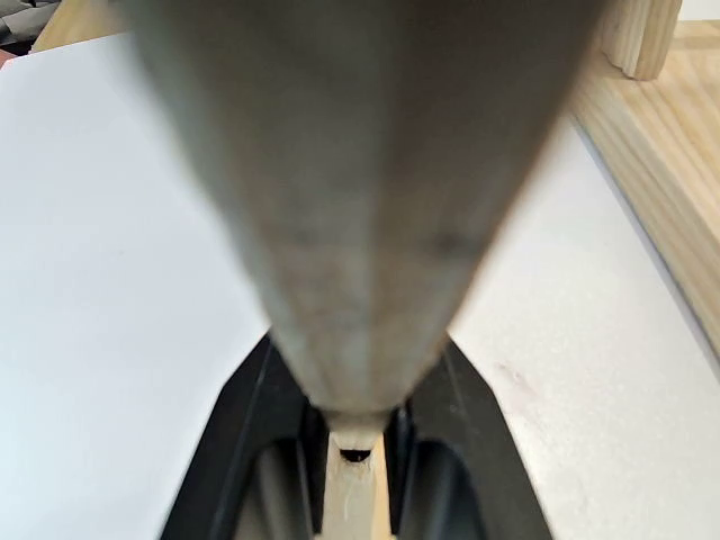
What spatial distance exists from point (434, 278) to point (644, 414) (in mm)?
123

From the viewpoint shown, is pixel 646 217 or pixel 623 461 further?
pixel 646 217

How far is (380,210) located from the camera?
33 mm

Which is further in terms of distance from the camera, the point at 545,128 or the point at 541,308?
the point at 541,308

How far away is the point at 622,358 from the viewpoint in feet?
0.40

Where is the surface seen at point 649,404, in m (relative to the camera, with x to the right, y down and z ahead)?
(0.100, 0.043, 0.117)

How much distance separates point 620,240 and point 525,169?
14.8 cm

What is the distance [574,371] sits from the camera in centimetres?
12.2

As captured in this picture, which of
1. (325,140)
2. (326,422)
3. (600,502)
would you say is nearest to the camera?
(325,140)

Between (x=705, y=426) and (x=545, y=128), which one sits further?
(x=705, y=426)

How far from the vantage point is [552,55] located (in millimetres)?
29

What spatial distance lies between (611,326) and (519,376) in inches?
1.63

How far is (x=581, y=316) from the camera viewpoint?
5.17 inches

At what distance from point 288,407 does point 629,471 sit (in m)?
0.12

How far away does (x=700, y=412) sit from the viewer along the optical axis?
114 mm

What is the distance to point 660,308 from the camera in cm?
13.1

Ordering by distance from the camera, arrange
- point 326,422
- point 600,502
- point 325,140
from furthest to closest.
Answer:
point 600,502 → point 326,422 → point 325,140

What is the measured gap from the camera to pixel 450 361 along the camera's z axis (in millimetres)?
66

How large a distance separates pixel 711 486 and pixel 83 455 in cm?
20.5

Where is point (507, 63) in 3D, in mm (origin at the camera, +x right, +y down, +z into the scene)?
(13, -18, 29)

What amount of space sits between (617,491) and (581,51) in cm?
13.0

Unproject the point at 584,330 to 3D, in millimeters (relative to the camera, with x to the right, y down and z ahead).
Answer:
(85, 19, 128)

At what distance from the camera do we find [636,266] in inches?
5.54
